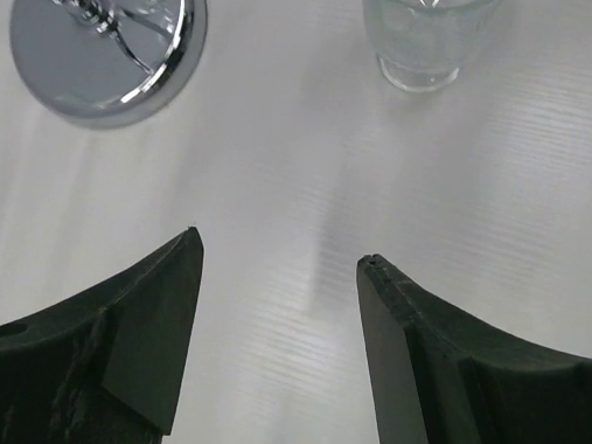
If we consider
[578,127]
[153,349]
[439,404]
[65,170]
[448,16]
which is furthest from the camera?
[65,170]

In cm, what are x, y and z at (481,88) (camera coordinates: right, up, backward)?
(11.5, 8.3, -27.9)

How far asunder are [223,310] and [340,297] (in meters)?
0.077

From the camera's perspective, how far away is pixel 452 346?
81 millimetres

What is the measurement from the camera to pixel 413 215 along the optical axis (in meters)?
0.282

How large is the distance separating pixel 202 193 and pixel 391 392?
0.221 metres

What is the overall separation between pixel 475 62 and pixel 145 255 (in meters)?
0.249

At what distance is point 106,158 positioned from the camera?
0.323m

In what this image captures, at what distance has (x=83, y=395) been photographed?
84 mm

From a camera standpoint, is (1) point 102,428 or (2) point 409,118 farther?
(2) point 409,118

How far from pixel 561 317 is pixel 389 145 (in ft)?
0.464

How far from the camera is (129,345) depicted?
0.338 feet

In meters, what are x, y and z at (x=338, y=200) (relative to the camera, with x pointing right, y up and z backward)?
(0.027, 0.014, -0.291)

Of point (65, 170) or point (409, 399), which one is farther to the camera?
point (65, 170)

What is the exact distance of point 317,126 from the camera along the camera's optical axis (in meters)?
0.296

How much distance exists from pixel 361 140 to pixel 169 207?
13.6 centimetres

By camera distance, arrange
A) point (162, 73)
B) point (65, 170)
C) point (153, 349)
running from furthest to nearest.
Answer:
1. point (65, 170)
2. point (162, 73)
3. point (153, 349)

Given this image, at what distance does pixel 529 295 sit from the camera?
0.267m

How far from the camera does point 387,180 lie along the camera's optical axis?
286 millimetres

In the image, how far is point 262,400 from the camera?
0.292 m

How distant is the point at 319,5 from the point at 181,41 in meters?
0.096

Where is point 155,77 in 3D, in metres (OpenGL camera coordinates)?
(-0.094, 0.096, -0.301)
